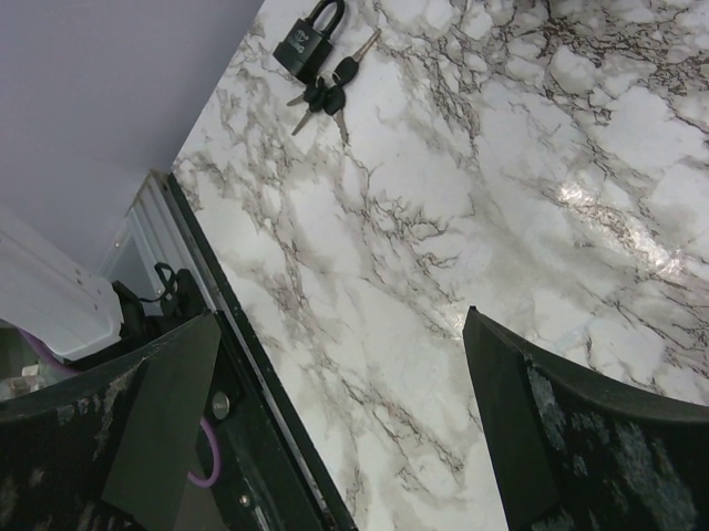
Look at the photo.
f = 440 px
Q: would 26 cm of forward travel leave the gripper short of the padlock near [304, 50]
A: Yes
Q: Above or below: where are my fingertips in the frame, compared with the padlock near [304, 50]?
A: In the frame, the fingertips are below the padlock near [304, 50].
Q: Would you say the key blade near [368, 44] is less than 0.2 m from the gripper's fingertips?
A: No
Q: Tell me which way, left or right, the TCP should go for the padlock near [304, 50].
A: Pretty sure it's left.
